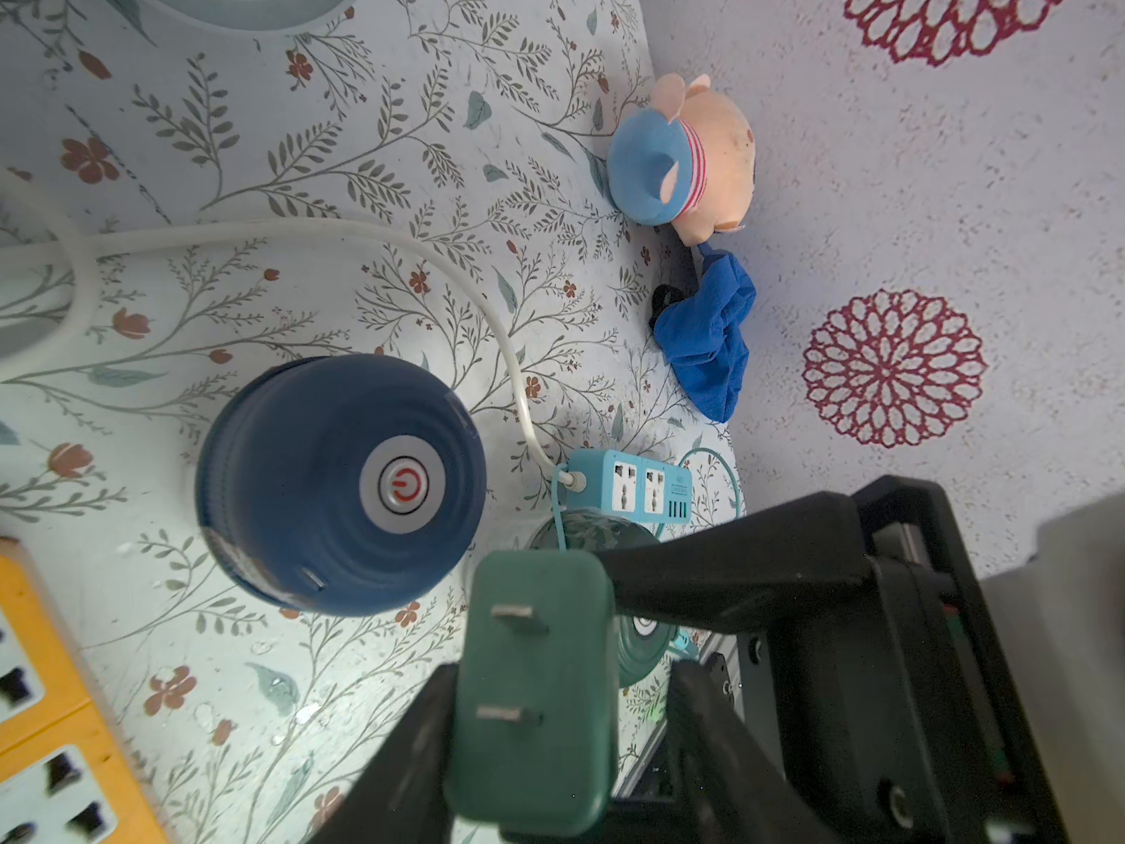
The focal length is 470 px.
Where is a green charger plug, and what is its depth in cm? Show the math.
Pixel: (535, 695)
Edges: (457, 680), (616, 700)
Apparent size = sqrt((616 - 457)^2 + (700 - 680)^2) = 160 px
Real size ≈ 2.7 cm
Depth = focal length * real size / apparent size = 470 * 2.7 / 160 = 7.9 cm
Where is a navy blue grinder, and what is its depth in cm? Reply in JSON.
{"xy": [340, 481], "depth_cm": 13.8}
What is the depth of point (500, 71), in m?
0.338
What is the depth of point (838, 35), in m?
0.460
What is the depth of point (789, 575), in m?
0.100
